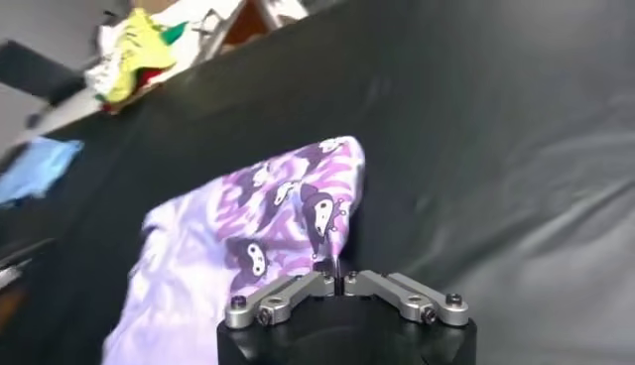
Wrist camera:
Along the camera's viewing axis, pixel (511, 207) is 23 cm out.
Between pixel (74, 156) and pixel (552, 14), the one that lies farther from the camera is pixel (74, 156).
The depth at pixel (327, 70) is 44 cm.
